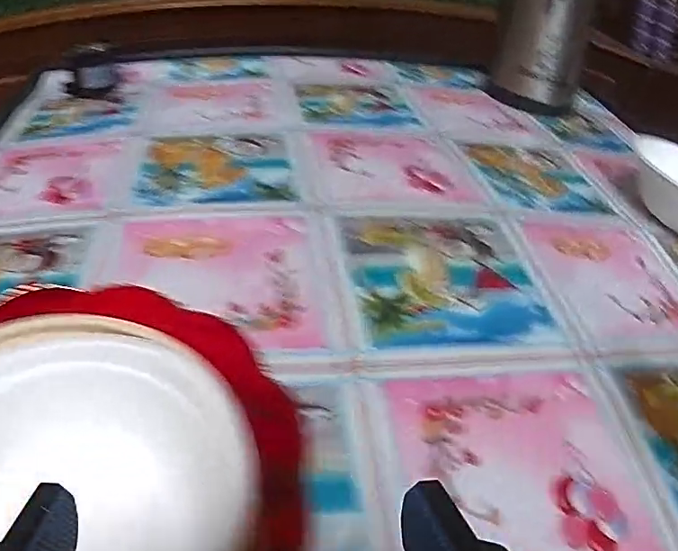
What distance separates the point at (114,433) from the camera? approx. 6.9 inches
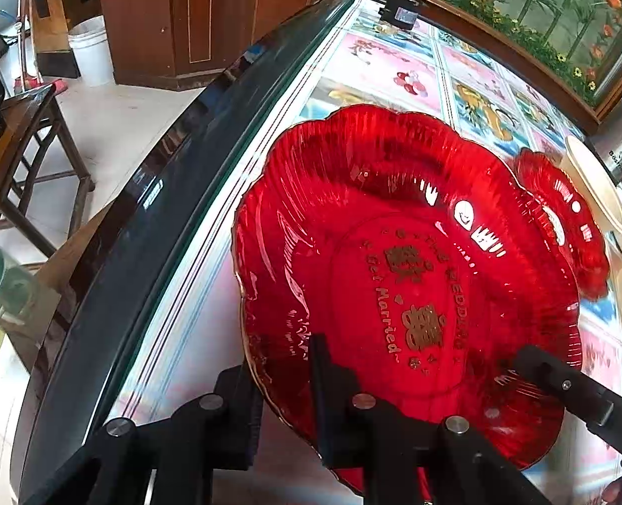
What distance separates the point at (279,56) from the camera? approx. 10.0 inches
